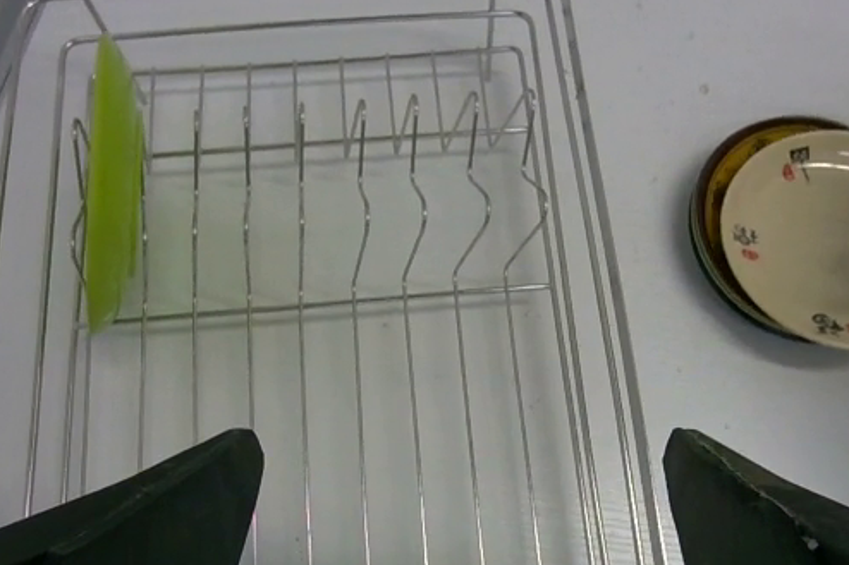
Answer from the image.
> Is the horizontal gap from the pale plate near (813, 205) to the left edge bigger than half the image width?
yes
> Which way, right or left, should you tell someone standing in front of the camera and facing it to turn so the pale plate near (813, 205) is straight ahead?
left
> Rotate the picture 90 degrees clockwise: which edge, top or bottom, is the green plate near (119, 244) now closer to?
top
